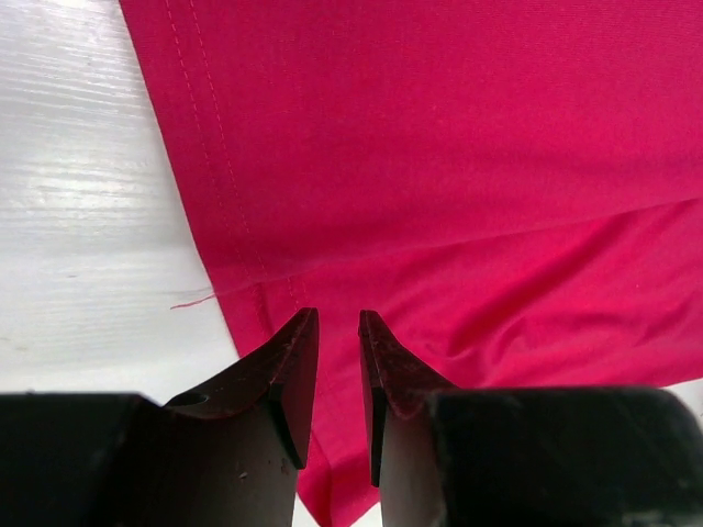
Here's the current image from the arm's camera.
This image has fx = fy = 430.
Q: Tell me the distance from the camera to point 421,354.
A: 230 mm.
Q: Which has the lower depth value, point 208,385 or point 180,158?
A: Point 208,385.
Q: How far is point 51,96 to point 116,361?
A: 108 mm.
Q: how far away is point 51,96 from the camera in this shot
A: 129 mm.
Q: Which of these two is further from the camera: point 589,193, point 76,287?
A: Point 589,193.
